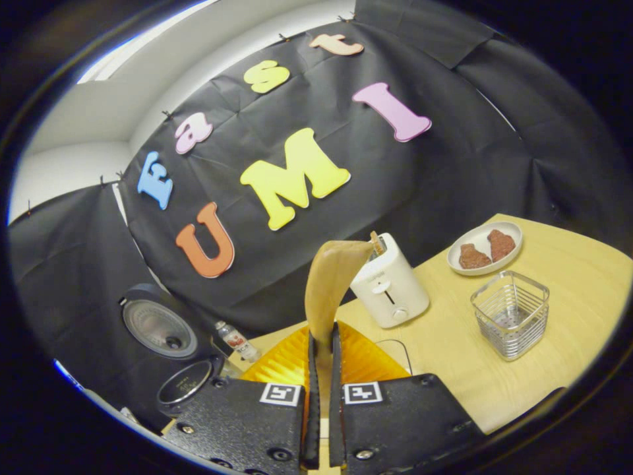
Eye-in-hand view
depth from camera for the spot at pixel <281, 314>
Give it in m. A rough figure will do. 0.81 meters.
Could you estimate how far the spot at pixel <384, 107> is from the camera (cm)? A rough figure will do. 60 centimeters.
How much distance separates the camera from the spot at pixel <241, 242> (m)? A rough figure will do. 0.81 meters.
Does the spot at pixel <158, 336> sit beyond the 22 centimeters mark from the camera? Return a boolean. True
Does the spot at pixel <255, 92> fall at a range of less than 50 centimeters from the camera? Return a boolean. False
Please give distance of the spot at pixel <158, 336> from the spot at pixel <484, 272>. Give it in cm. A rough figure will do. 79 centimeters.
